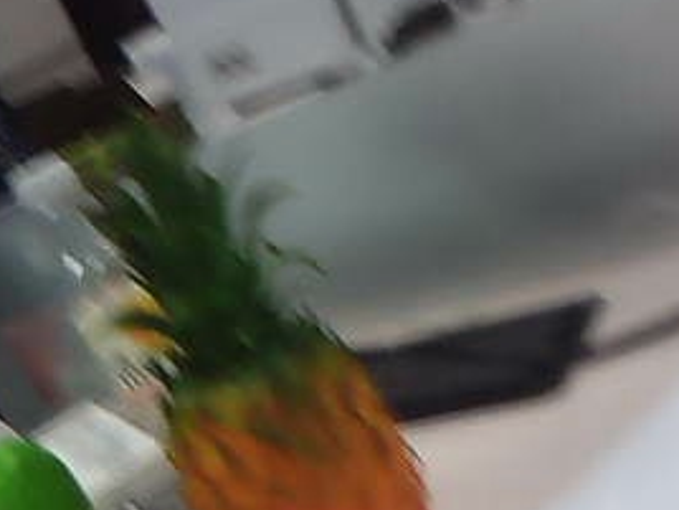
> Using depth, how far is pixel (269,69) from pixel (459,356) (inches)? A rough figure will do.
It comes to 16 inches.
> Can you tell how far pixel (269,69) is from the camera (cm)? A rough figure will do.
Maybe 99 centimeters.
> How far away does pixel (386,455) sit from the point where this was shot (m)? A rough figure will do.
The camera is 0.49 meters from pixel (386,455).
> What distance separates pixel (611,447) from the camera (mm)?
Somewhere near 529 millimeters.
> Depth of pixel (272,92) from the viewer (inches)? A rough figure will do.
It's 39 inches away.
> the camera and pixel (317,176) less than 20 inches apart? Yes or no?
no
